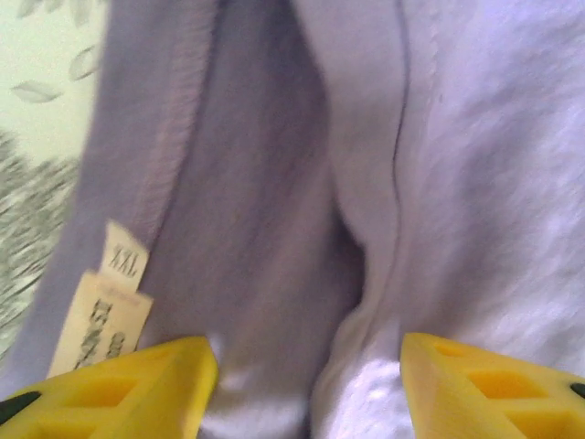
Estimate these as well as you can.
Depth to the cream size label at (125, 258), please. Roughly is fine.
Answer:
Roughly 0.08 m.
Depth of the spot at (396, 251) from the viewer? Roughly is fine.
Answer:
Roughly 0.09 m.
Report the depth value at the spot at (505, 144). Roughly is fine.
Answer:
Roughly 0.09 m.
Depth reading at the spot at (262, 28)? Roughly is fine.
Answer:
Roughly 0.07 m.
